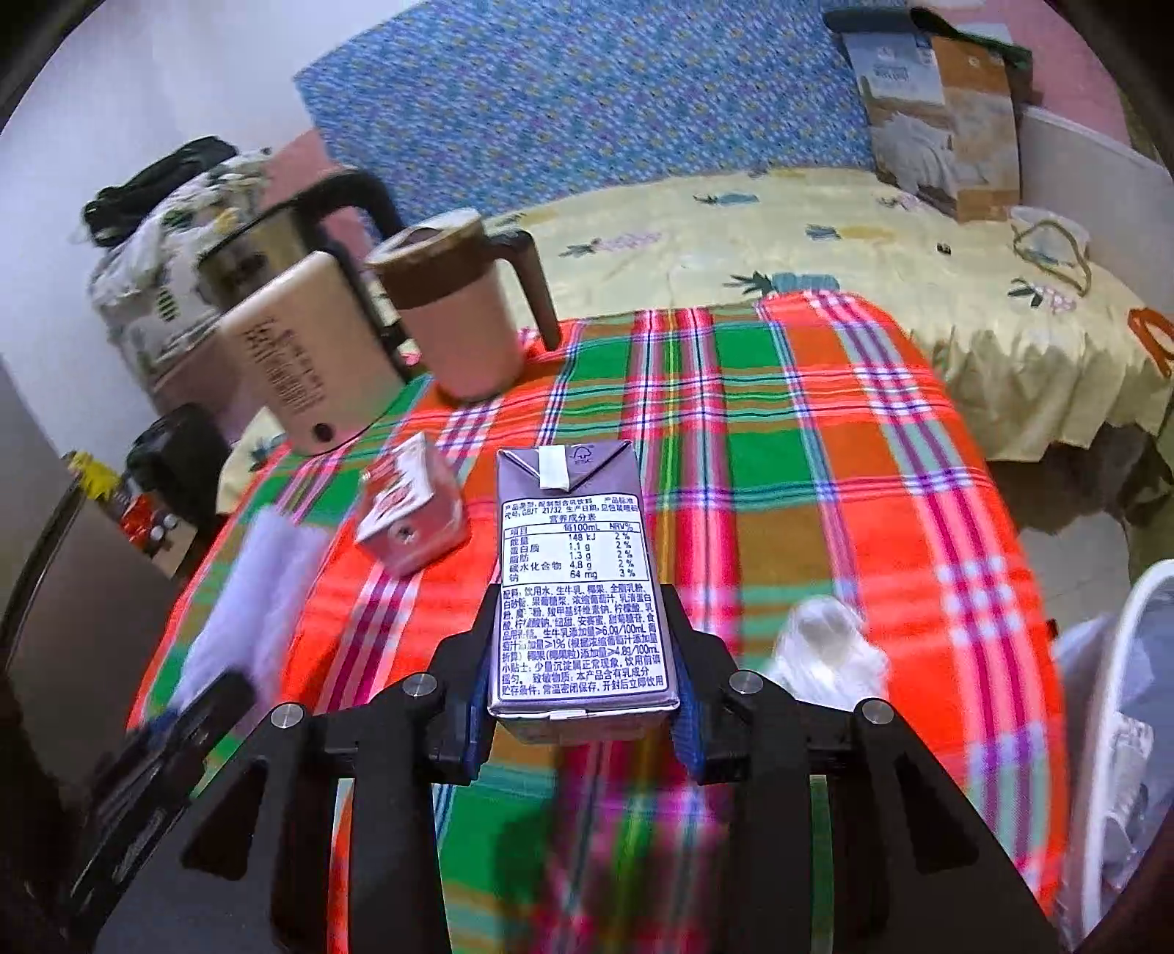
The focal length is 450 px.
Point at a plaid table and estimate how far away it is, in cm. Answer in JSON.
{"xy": [793, 470], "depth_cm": 21.4}
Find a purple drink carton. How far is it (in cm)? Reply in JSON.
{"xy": [580, 580], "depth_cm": 9.5}
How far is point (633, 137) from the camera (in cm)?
100.9
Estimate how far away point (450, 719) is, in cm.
7.0
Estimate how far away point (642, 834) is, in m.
0.122
